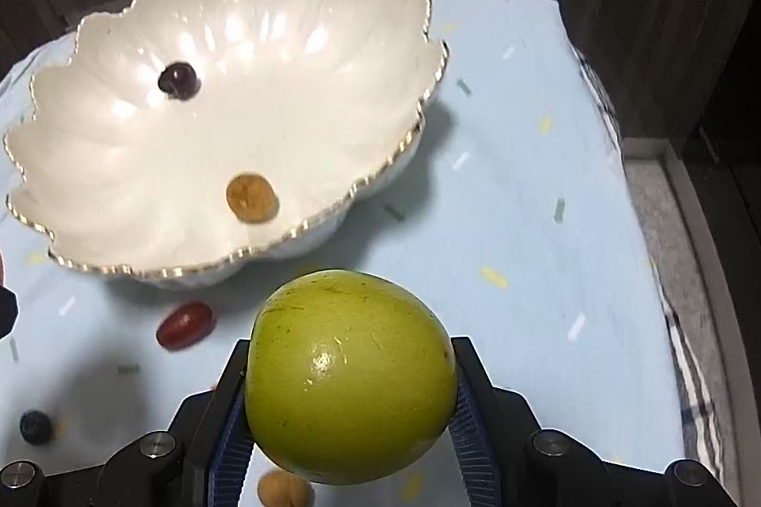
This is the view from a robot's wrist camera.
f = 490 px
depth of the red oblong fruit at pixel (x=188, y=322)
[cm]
24.2

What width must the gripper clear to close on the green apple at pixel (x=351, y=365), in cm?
4.1

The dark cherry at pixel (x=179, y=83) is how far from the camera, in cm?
33.4

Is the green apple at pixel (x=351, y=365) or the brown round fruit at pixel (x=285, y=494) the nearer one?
green apple

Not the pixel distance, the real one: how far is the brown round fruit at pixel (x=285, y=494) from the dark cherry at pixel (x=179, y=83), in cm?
28.2

